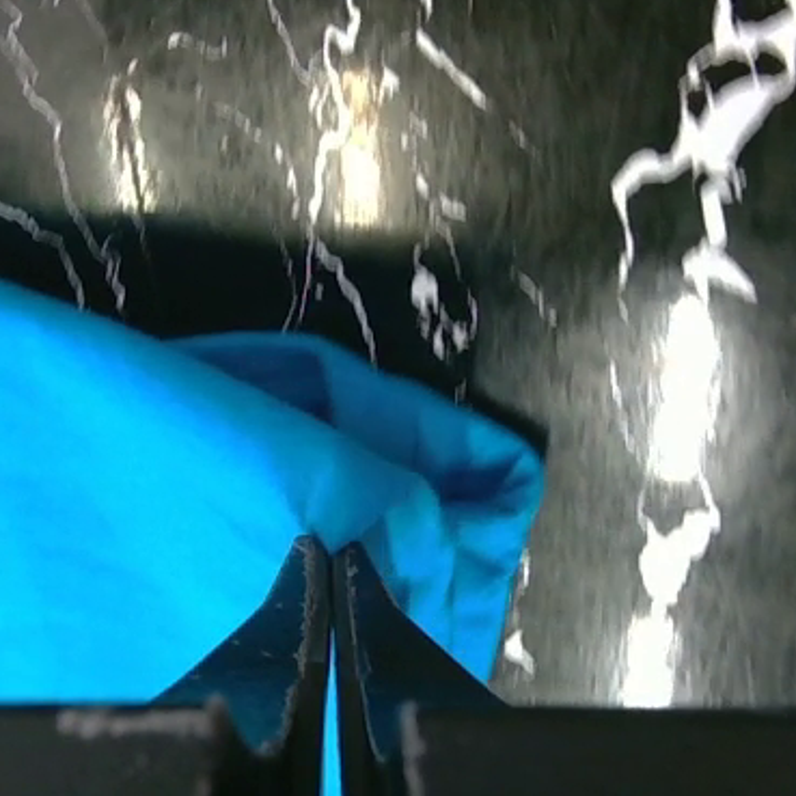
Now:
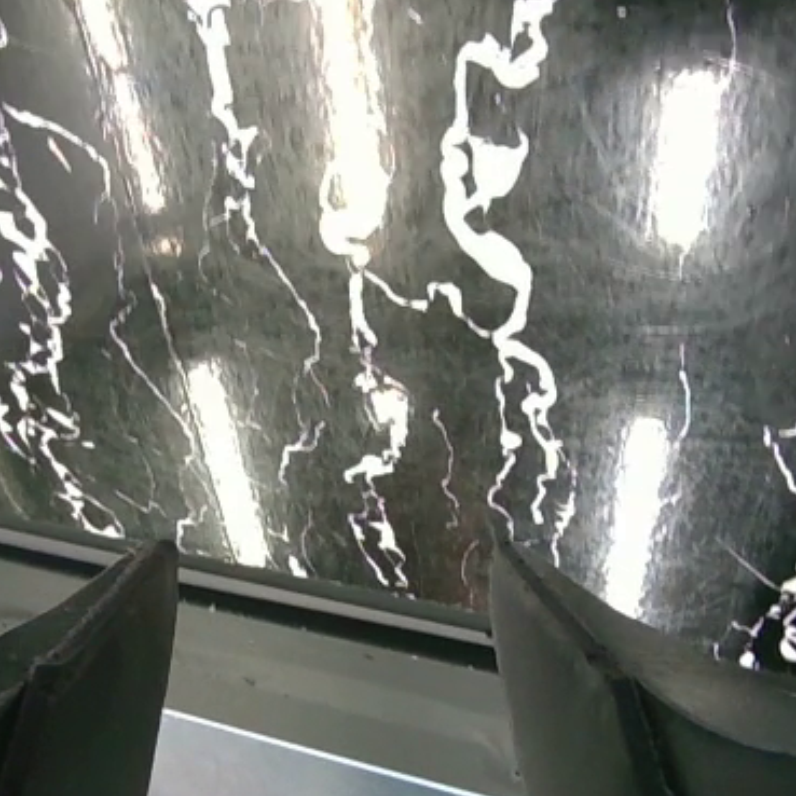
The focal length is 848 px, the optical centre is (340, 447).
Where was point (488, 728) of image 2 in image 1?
out of view
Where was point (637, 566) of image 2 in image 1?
out of view
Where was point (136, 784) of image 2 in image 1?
on the gripper
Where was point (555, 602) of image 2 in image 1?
on the gripper
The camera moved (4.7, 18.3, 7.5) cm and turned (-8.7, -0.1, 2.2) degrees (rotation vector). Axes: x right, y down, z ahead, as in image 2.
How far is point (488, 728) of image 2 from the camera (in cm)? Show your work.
Same point in image 1: out of view, so can't triangulate
Depth by eye ≈ 42.2 cm
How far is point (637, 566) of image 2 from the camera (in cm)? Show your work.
Same point in image 1: out of view, so can't triangulate
Depth by eye ≈ 31.3 cm
